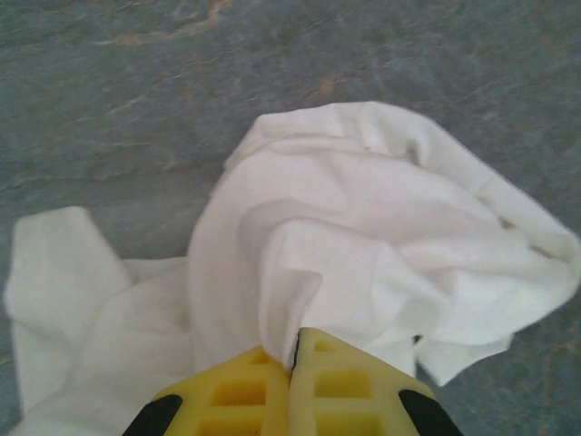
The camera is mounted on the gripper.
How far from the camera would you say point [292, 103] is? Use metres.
0.304 m
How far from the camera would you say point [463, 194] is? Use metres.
0.276 m
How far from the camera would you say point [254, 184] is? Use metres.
0.193 m
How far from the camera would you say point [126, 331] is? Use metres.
0.205 m
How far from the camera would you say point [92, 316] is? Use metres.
0.207 m
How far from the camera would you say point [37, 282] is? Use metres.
0.207 m
